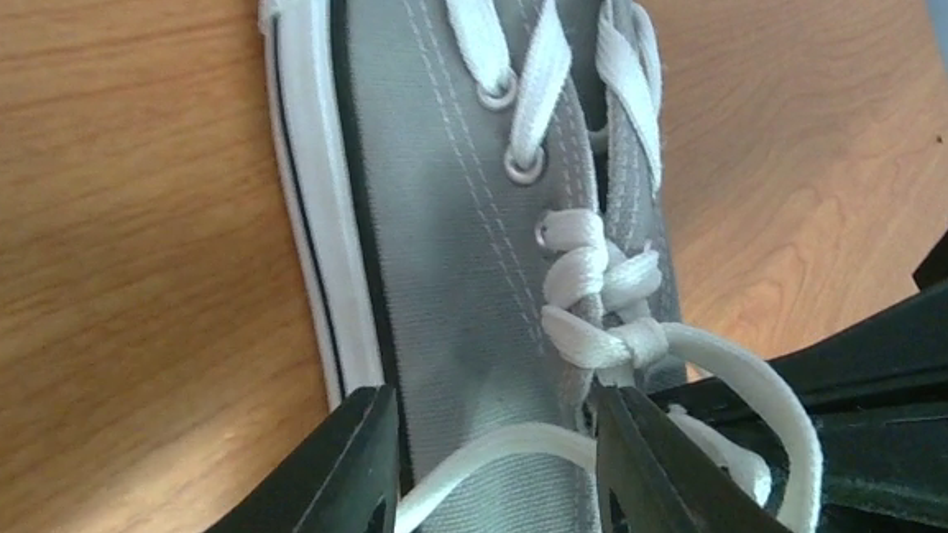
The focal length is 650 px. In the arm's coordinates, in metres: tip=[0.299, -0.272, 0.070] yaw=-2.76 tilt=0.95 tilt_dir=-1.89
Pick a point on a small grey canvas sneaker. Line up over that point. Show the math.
Small grey canvas sneaker: at (465, 68)
Going straight down, the gripper lands at: (316, 402)
Gap right in the picture ≈ 0.011 m
Gap up in the picture ≈ 0.069 m
Picture right, in the arm's axes = (cos(yaw), sin(yaw)) = (cos(-2.76), sin(-2.76)) = (-0.928, -0.372)
Picture up, in the arm's axes = (-sin(yaw), cos(yaw)) = (0.372, -0.928)
Move = gap right × picture right + gap up × picture up = 0.011 × (-0.928, -0.372) + 0.069 × (0.372, -0.928) = (0.015, -0.068) m
Target = tip + move = (0.299, -0.272) + (0.015, -0.068) = (0.314, -0.340) m
Distance to move = √(0.015² + (-0.068)²) = 0.070 m
Lined up before moving (within 0.02 m)? 0.070 ≥ 0.02, so no
